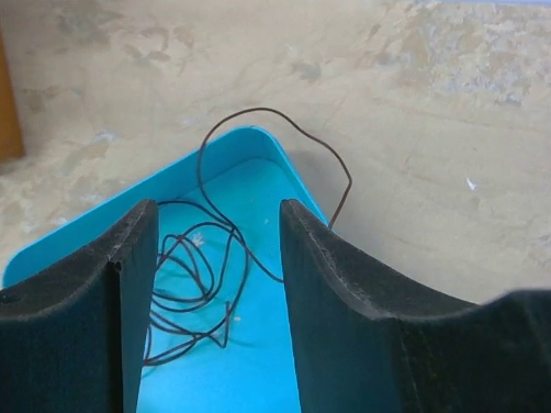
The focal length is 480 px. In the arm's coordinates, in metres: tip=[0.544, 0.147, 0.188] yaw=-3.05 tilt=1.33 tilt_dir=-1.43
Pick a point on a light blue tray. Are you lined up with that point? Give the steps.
Light blue tray: pixel (235, 379)
Going straight down, the gripper lands at: (270, 292)
Error right in the picture ≈ -0.024 m
Error up in the picture ≈ -0.050 m
Picture right, in the arm's axes = (cos(yaw), sin(yaw)) = (cos(-3.05), sin(-3.05)) = (-0.996, -0.091)
Picture up, in the arm's axes = (-sin(yaw), cos(yaw)) = (0.091, -0.996)
Move = error right · picture right + error up · picture up = -0.024 · (-0.996, -0.091) + (-0.050) · (0.091, -0.996) = (0.019, 0.052) m
Target = tip + move = (0.544, 0.147) + (0.019, 0.052) = (0.563, 0.199) m
Length of the move = √(0.019² + 0.052²) = 0.055 m
Lined up (within 0.02 m)? 0.055 ≥ 0.02, so no
